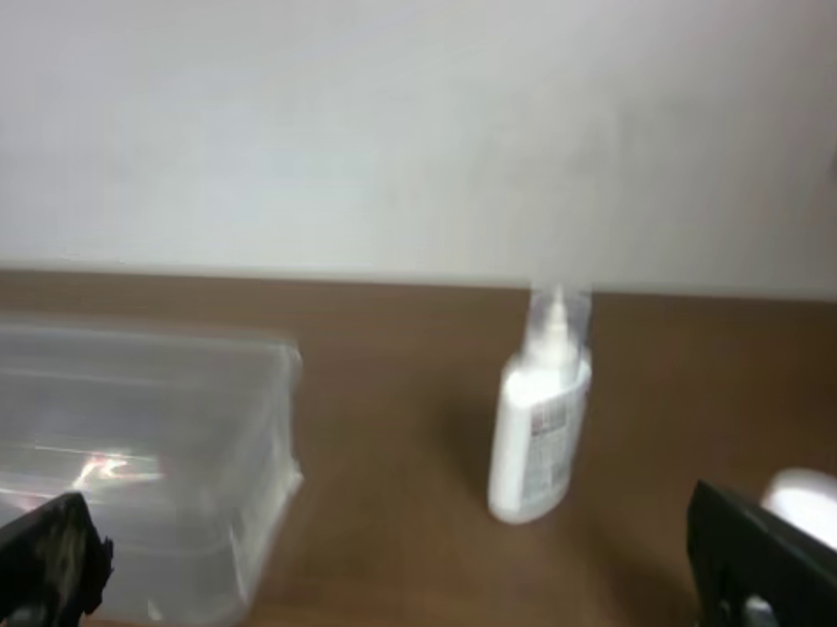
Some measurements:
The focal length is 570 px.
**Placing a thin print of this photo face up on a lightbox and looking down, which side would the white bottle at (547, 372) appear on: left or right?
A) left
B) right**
B) right

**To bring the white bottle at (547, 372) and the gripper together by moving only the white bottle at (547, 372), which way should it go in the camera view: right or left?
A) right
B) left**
B) left

